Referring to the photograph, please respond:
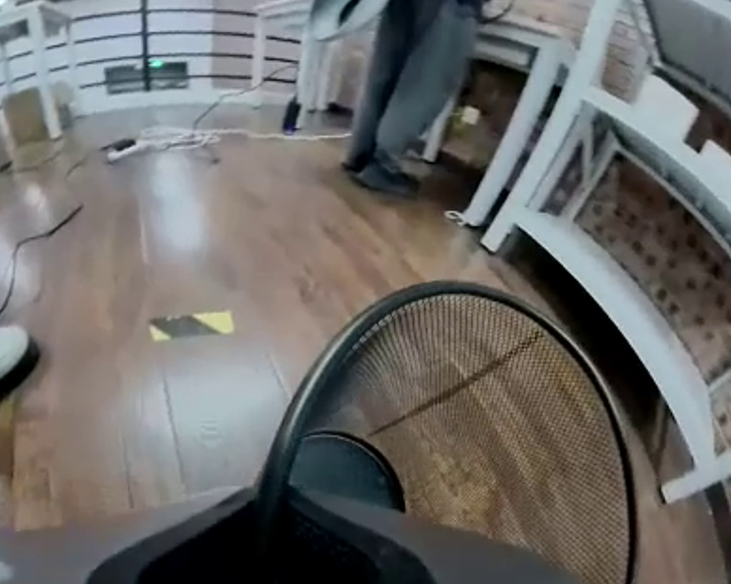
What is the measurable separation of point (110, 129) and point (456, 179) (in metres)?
1.647

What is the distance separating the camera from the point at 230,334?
1.236ft

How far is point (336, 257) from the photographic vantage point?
0.604 m

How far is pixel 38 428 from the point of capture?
0.167m

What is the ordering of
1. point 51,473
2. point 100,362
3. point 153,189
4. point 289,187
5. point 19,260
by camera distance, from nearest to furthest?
point 51,473 < point 100,362 < point 19,260 < point 153,189 < point 289,187

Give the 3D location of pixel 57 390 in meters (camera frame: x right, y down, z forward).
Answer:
(-0.387, 0.112, 0.210)

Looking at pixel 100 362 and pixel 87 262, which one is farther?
pixel 87 262

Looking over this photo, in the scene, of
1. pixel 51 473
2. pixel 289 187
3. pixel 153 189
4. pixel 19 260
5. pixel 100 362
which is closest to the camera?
pixel 51 473

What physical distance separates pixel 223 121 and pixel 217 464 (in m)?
1.507

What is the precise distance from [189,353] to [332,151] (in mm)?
1068

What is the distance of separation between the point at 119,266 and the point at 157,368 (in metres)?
0.248

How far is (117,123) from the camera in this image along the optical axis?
100.8 centimetres

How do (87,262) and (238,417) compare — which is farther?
(87,262)

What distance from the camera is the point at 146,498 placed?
185 millimetres

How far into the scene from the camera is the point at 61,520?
12.0 centimetres

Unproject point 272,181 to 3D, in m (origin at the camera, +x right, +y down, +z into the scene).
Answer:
(-0.251, -0.326, 0.787)

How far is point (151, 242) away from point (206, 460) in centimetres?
44.5

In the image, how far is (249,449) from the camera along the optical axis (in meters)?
0.272

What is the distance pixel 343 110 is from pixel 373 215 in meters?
1.725

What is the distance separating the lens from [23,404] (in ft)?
0.570

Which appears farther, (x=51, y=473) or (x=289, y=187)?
(x=289, y=187)

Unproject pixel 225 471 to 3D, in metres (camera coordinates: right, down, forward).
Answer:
(-0.144, 0.195, 0.242)

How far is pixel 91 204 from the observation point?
497 millimetres
